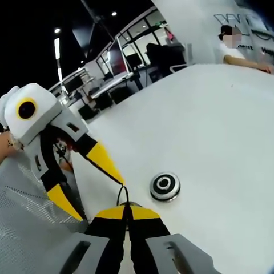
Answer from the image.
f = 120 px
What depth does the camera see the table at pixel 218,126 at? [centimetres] 21.2 cm
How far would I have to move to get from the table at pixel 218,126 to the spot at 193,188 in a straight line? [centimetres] 14.8 cm
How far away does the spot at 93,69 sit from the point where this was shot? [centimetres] 458.4 cm
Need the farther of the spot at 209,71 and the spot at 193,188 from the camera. the spot at 209,71
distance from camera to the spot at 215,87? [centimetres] 35.2 cm
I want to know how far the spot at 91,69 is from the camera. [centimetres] 453.9 cm
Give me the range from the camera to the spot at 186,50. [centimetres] 137.0 cm
